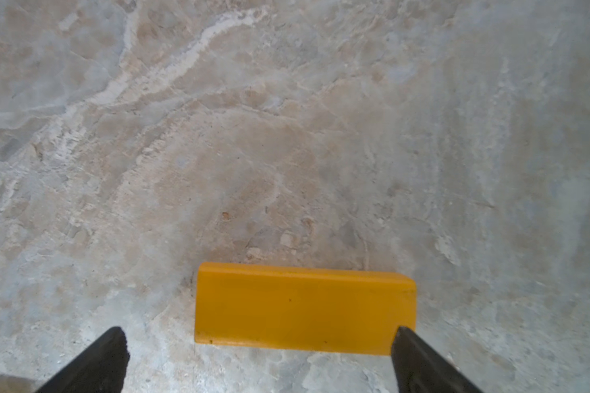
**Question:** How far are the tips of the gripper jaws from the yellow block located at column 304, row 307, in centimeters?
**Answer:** 2.7 cm

